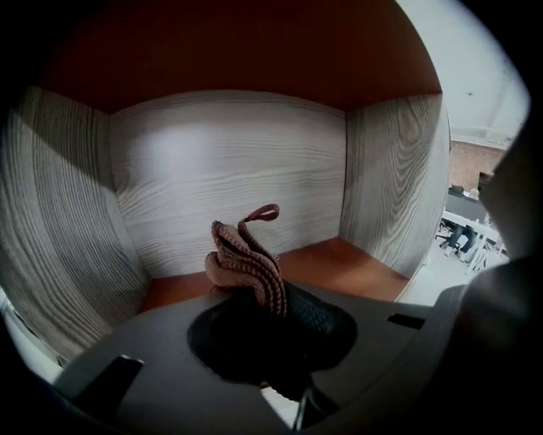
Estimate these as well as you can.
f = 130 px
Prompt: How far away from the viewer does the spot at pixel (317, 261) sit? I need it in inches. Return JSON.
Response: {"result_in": 6.3}

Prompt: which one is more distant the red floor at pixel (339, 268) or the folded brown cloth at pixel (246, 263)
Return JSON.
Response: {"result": "red floor"}

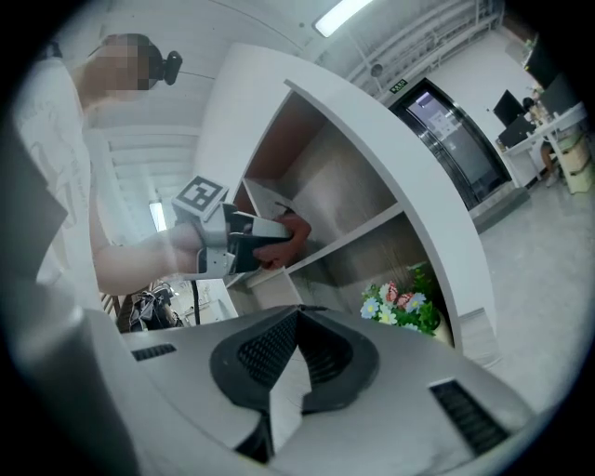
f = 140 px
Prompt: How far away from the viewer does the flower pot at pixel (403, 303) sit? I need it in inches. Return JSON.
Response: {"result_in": 6.8}

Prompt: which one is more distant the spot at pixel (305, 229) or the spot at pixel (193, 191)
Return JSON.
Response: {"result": "spot at pixel (305, 229)"}

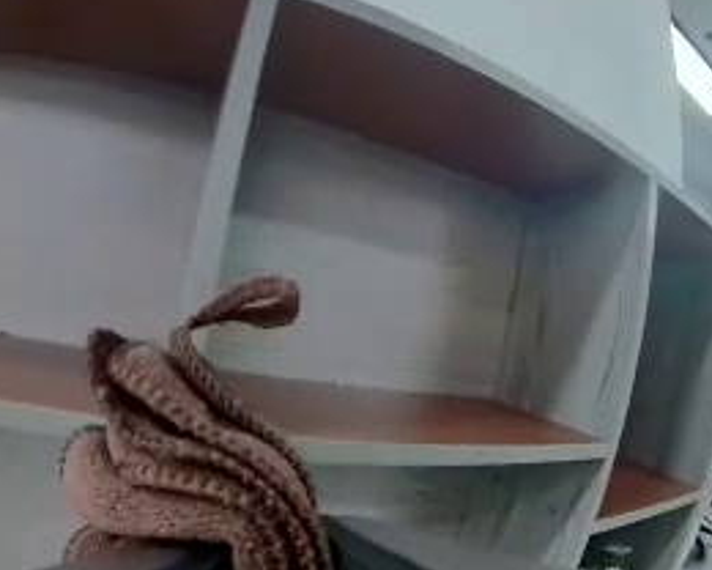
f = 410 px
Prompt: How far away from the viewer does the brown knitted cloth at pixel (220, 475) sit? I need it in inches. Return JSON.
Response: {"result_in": 3.4}

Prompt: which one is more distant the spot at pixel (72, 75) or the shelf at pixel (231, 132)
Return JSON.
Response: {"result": "spot at pixel (72, 75)"}

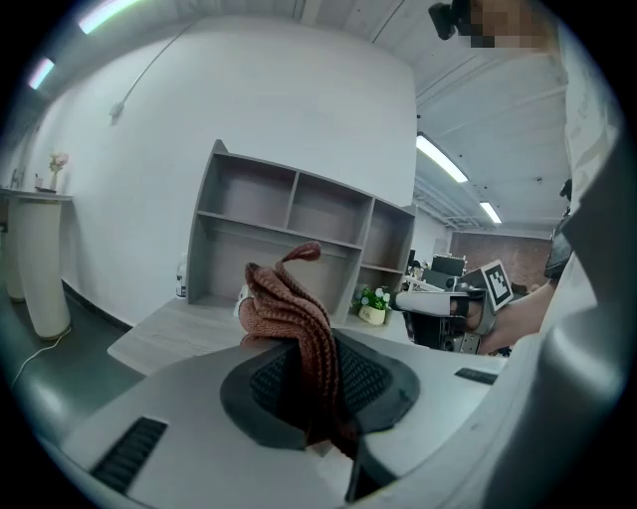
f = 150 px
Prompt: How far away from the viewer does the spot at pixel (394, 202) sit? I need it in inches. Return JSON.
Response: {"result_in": 29.3}

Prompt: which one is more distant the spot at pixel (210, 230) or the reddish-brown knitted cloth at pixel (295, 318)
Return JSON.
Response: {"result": "spot at pixel (210, 230)"}

